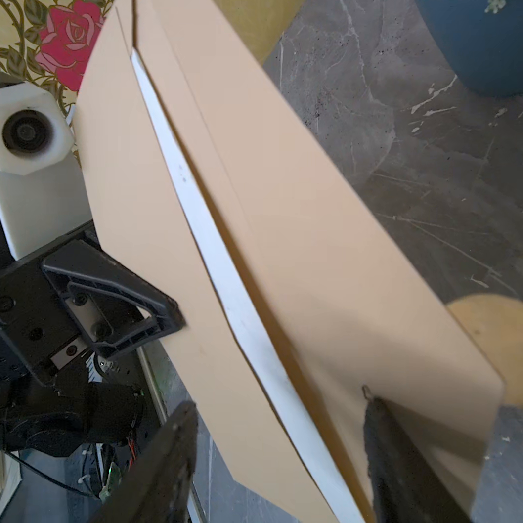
Euclidean distance, fingertips → the white inner strip @ 251,336?
Approx. 31 mm.

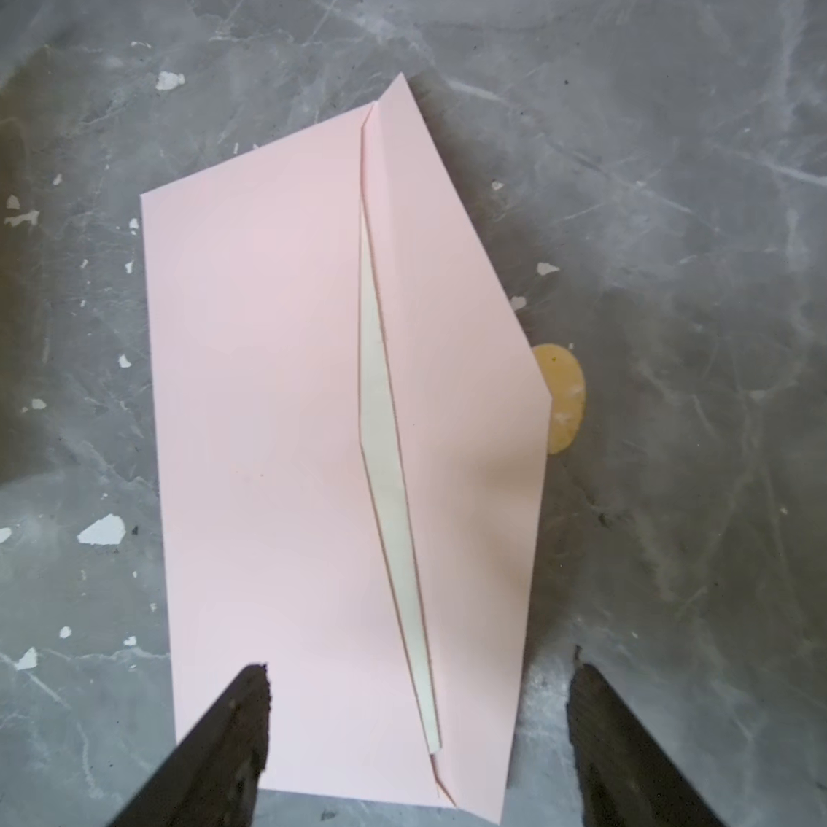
Euclidean distance, fingertips → the white inner strip @ 375,393?
Approx. 94 mm.

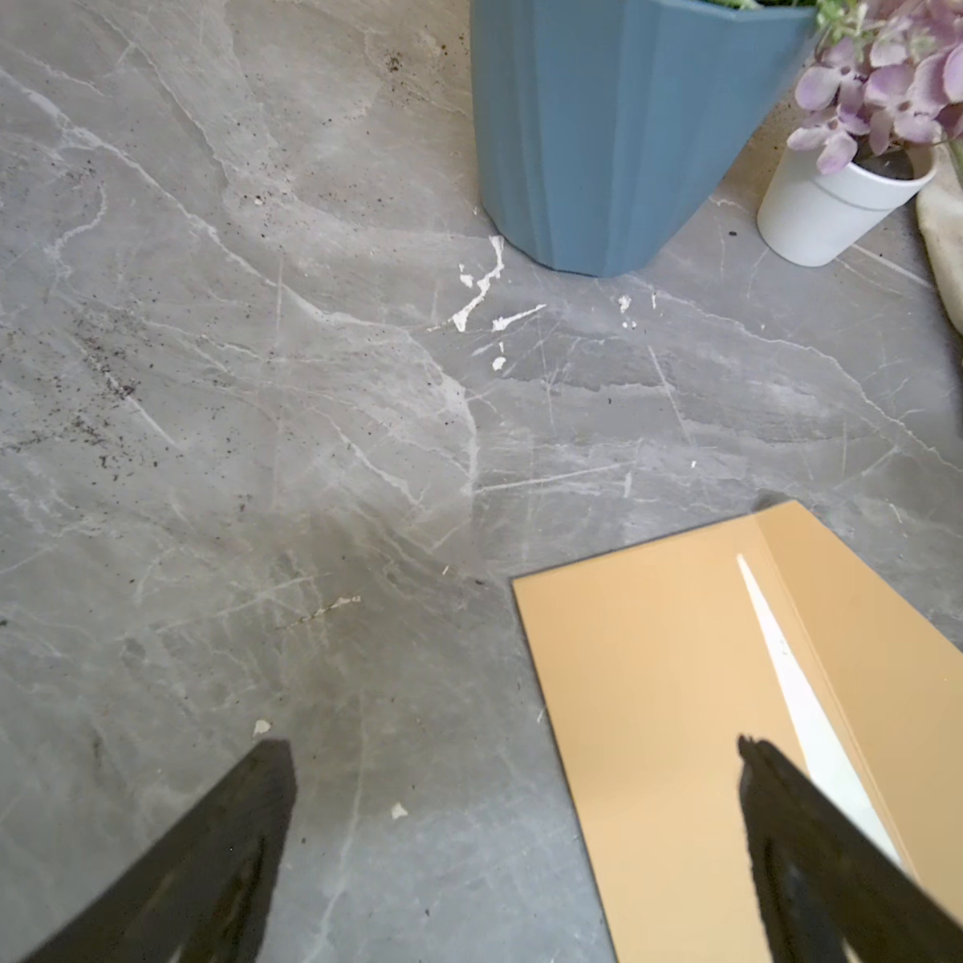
Euclidean distance, fingertips → the white inner strip @ 825,757?
Approx. 159 mm.

